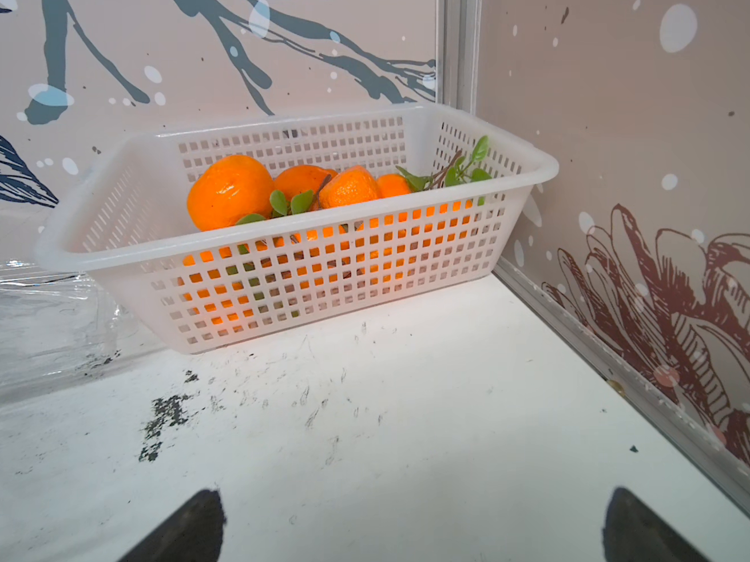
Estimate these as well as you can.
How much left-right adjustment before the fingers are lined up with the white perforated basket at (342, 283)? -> Left: 5.5 cm
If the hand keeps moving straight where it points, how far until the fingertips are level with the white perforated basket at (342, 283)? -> 20.0 cm
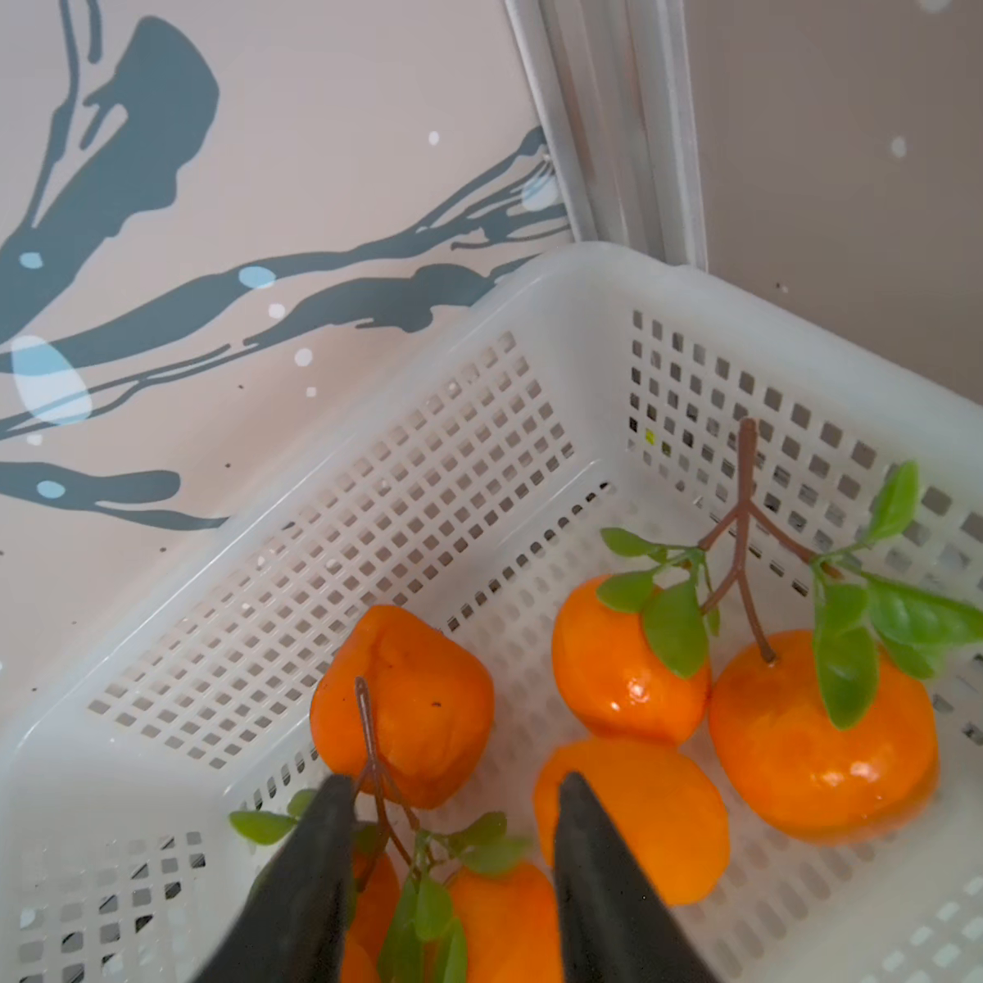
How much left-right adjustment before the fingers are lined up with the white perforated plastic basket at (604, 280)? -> Right: 6.1 cm
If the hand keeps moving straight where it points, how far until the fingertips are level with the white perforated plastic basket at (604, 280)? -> 17.6 cm
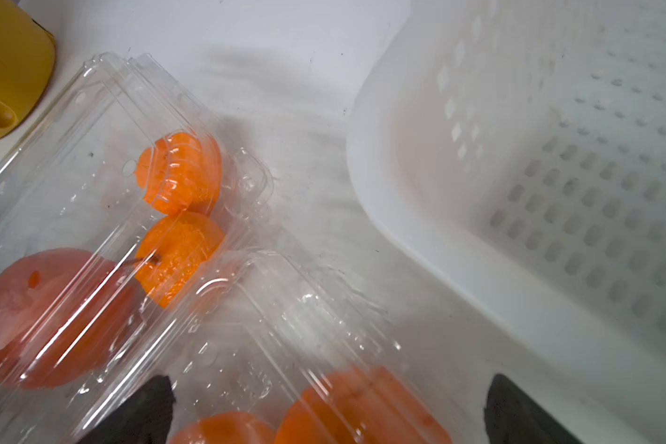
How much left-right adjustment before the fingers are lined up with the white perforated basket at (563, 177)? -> Right: 12.7 cm
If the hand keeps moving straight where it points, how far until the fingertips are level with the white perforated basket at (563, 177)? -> 9.9 cm
